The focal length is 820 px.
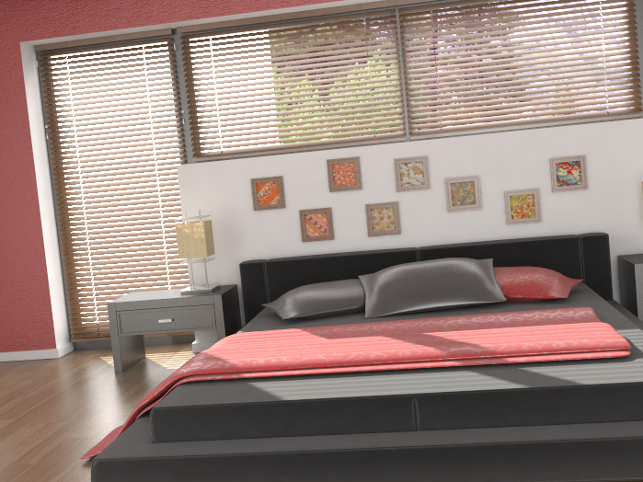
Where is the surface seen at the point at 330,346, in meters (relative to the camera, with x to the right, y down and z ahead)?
(0.04, 0.43, 3.35)

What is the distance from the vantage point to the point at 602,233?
469 cm

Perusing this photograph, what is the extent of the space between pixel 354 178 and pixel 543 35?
58.3 inches

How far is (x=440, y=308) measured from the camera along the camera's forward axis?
13.5 ft

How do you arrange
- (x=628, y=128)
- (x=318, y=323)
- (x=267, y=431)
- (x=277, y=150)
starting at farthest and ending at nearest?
(x=277, y=150) > (x=628, y=128) > (x=318, y=323) > (x=267, y=431)

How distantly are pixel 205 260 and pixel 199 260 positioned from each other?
0.04 meters

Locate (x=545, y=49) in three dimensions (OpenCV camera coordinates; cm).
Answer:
(138, -118, 503)

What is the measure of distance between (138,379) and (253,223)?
3.88 feet

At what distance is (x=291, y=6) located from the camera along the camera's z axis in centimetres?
503

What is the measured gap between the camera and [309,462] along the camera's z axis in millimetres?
2634

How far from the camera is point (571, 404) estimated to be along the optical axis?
8.72ft

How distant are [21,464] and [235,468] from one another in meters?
1.17

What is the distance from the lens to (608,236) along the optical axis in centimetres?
464

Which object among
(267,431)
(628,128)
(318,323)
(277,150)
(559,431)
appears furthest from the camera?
(277,150)

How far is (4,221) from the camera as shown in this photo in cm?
542

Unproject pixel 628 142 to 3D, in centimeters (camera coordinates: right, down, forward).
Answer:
(178, -57, 475)

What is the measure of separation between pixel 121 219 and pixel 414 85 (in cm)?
214

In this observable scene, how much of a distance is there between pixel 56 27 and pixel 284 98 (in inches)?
60.9

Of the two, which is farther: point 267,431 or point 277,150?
point 277,150

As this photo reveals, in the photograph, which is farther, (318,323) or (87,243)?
(87,243)

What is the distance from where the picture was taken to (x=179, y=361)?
5009 millimetres

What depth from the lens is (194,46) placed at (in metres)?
5.32

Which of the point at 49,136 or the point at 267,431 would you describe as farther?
the point at 49,136
